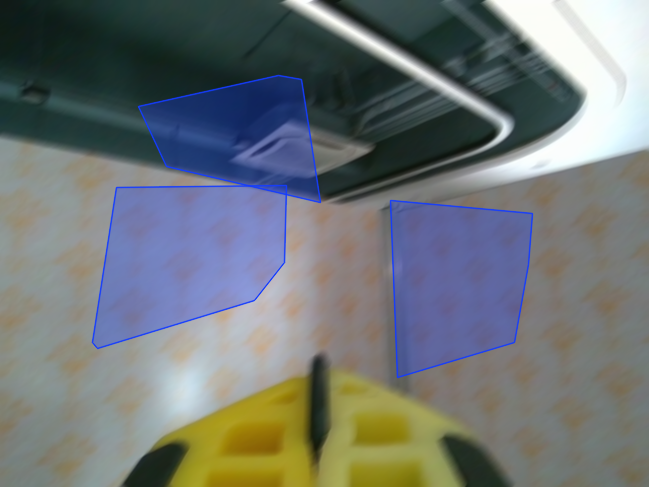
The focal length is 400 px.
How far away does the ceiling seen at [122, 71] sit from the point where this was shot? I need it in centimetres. 298 centimetres
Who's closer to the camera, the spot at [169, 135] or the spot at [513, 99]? the spot at [513, 99]
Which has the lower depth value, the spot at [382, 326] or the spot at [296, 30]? the spot at [382, 326]
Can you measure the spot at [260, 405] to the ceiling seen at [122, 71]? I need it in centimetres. 353 centimetres
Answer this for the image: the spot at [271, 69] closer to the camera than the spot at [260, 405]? no
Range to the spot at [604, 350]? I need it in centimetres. 62 centimetres
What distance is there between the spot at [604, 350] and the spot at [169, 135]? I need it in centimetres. 365 centimetres
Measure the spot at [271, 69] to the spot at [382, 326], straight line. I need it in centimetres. 295 centimetres
